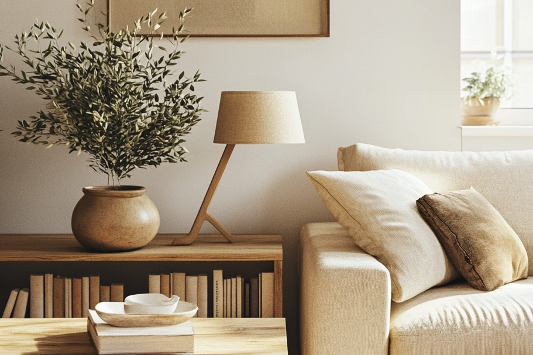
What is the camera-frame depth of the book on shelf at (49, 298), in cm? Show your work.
Edge pixels: (48, 273), (49, 318)
Physical span across the line of sight ≈ 16.2 cm
Span in the image = √((49 - 48)² + (318 - 273)²) = 45 px
Focal length ≈ 700 px
Depth = focal length × physical span / span in the image = 700 × 16.2 / 45 = 252.0 cm
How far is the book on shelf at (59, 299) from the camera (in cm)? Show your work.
Edge pixels: (59, 275), (59, 317)
Physical span across the line of sight ≈ 15.2 cm
Span in the image = 317 - 275 = 42 px
Depth = focal length × physical span / span in the image = 700 × 15.2 / 42 = 253.3 cm
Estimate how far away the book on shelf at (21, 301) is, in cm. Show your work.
Edge pixels: (24, 287), (18, 318)
Physical span across the line of sight ≈ 11.3 cm
Span in the image = √((24 - 18)² + (318 - 287)²) = 32 px
Depth = focal length × physical span / span in the image = 700 × 11.3 / 32 = 247.2 cm
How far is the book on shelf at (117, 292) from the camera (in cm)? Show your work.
Edge pixels: (116, 283), (116, 301)
Physical span across the line of sight ≈ 6.9 cm
Span in the image = 301 - 283 = 18 px
Depth = focal length × physical span / span in the image = 700 × 6.9 / 18 = 268.3 cm
